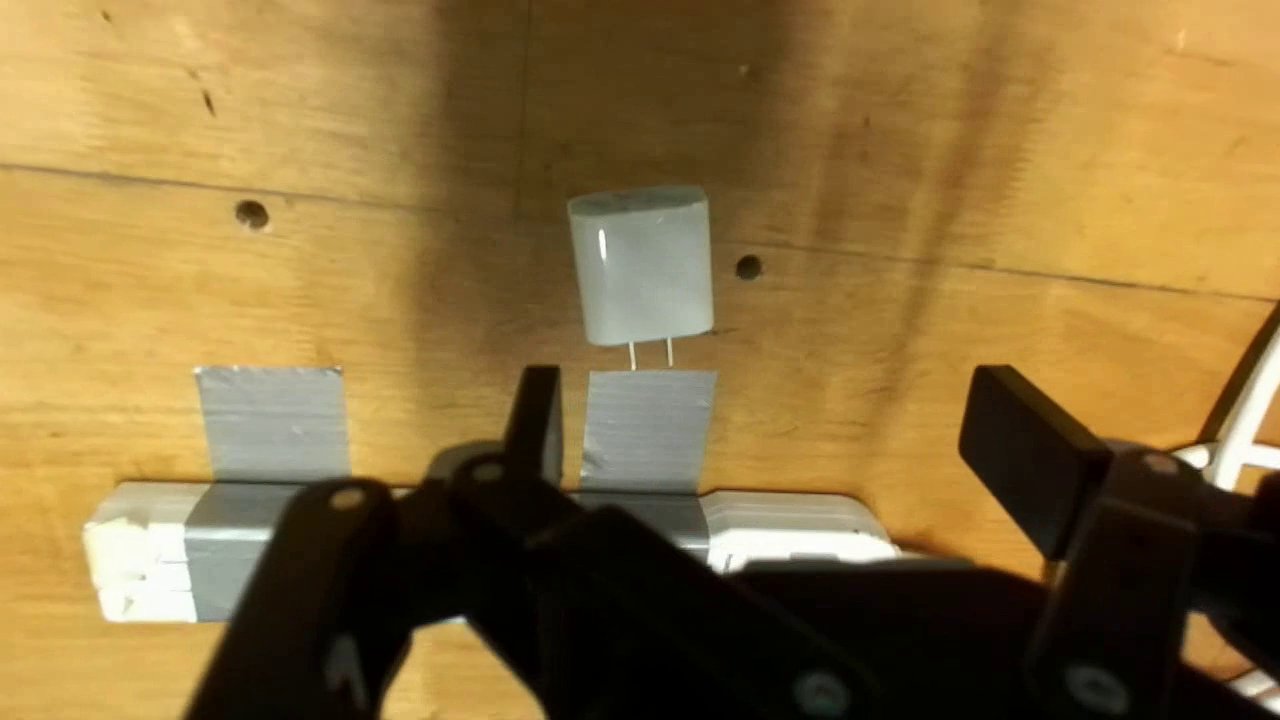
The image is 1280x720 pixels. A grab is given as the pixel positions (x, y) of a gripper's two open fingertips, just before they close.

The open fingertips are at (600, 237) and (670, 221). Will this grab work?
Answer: No

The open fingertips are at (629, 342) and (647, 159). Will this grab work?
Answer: Yes

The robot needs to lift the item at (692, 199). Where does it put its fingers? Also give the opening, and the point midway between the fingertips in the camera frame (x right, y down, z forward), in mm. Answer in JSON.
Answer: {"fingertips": [[542, 269], [734, 243]], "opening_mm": 63, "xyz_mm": [-1, -35, 241]}

